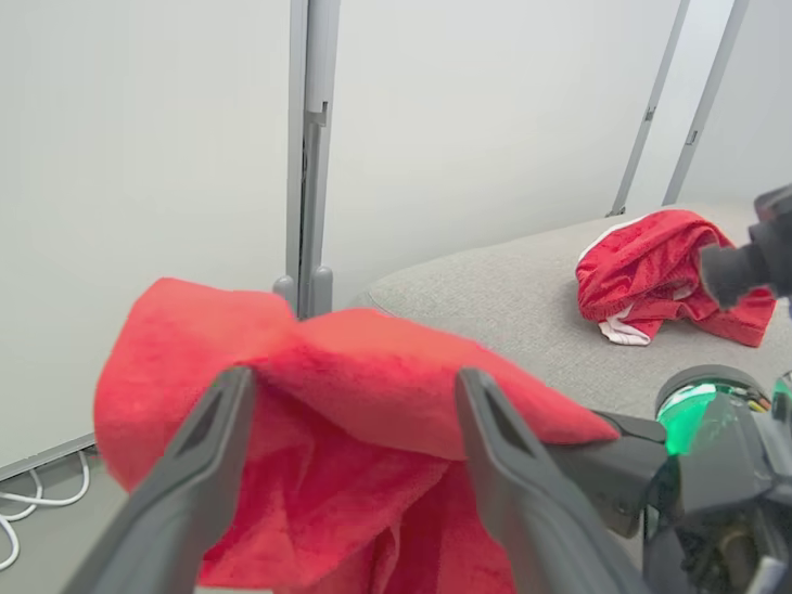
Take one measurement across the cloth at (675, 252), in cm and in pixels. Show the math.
Physical size ~ 10.1 cm
Endpoints: (675, 319), (676, 210)
Size in pixels = sqrt((676 - 675)**2 + (319 - 210)**2) = 109 px
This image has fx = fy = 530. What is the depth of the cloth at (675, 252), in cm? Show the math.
Depth = focal length * physical size / size in pixels = 530 * 10.1 / 109 = 49.1 cm
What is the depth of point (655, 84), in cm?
134.3
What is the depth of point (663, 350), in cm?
48.5
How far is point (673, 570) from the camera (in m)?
0.131
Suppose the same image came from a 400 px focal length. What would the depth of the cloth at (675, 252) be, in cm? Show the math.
Depth = focal length * physical size / size in pixels = 400 * 10.1 / 109 = 37.1 cm
